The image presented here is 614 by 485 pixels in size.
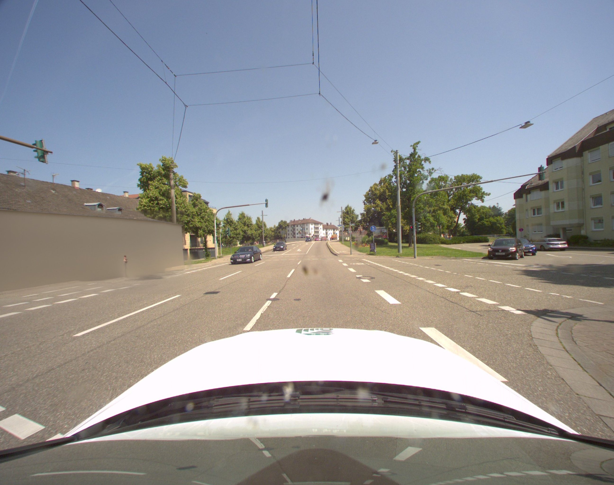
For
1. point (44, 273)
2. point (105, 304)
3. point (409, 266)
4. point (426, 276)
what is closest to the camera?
point (105, 304)

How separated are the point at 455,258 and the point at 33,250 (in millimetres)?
39151

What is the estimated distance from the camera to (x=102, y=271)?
2463 centimetres

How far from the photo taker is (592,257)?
16.8m

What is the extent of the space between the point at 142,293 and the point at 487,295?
35.8ft

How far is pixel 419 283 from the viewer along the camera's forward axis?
831cm

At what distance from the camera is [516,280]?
8.22 metres

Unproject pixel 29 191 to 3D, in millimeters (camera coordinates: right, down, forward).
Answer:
(-31034, -5410, 25308)

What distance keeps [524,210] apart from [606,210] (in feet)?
51.7

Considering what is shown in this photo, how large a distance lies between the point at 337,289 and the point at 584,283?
26.6ft

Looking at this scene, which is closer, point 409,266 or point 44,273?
point 409,266

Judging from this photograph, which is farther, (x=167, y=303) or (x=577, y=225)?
(x=577, y=225)

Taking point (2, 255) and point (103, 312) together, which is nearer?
point (103, 312)

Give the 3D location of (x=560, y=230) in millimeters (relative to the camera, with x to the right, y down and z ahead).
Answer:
(37410, -1541, 34514)

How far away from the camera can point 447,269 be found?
1192 cm

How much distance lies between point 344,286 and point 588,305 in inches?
231

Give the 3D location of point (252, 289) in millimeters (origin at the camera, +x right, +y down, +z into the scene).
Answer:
(-1984, 1624, 7754)

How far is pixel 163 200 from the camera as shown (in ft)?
78.8

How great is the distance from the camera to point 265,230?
178 ft

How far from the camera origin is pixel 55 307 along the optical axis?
6.65m

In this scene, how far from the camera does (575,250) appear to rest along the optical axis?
23.4 m

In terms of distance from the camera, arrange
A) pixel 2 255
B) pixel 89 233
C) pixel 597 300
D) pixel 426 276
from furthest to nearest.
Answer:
pixel 89 233
pixel 2 255
pixel 426 276
pixel 597 300

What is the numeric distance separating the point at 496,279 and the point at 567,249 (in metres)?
26.7
